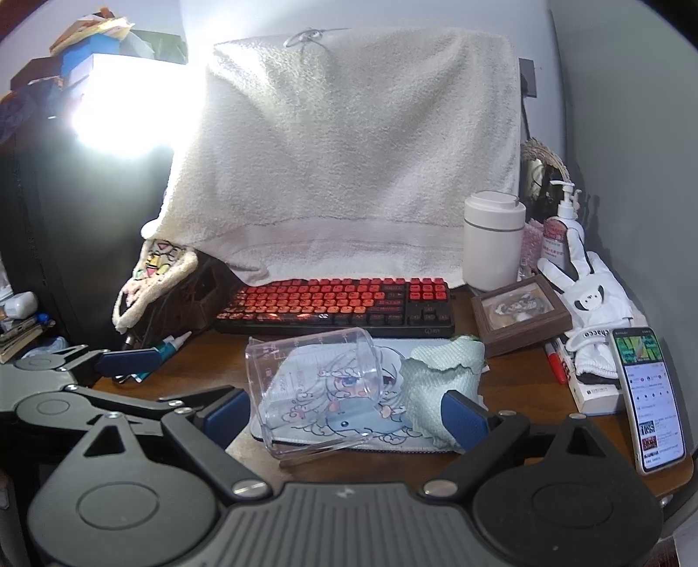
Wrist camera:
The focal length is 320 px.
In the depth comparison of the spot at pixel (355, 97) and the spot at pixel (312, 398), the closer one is the spot at pixel (312, 398).
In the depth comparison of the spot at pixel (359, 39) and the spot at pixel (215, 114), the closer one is the spot at pixel (359, 39).
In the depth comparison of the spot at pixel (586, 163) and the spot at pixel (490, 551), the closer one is the spot at pixel (490, 551).
